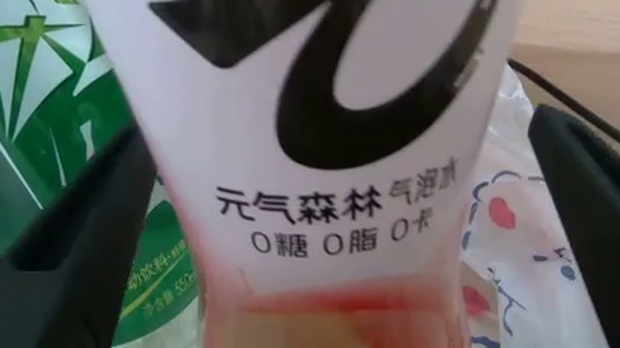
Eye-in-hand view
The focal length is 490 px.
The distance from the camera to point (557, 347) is 12.5 centimeters.
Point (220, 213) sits 7.4 centimeters from the camera.
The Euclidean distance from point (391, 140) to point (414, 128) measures 0.3 centimeters.
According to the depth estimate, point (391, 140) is 6.5 centimeters from the camera.
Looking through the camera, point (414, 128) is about 6.5 centimeters away.
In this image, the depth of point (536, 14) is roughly 36.4 centimeters.
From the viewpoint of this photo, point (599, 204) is 9.3 centimeters away.
